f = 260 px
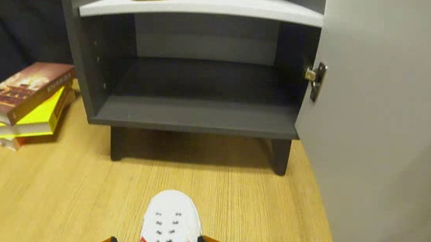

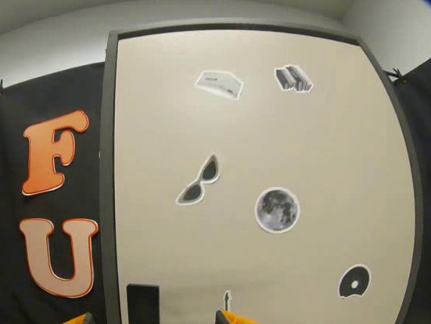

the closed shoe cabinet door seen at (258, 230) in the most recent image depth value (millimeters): 245
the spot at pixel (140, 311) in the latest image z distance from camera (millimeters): 219
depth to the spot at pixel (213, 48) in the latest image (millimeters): 303
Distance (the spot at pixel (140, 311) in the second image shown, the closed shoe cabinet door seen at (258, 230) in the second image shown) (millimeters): 161
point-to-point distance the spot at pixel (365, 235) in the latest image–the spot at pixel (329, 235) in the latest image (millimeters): 51
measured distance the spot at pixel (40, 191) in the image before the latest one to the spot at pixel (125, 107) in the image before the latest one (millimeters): 250
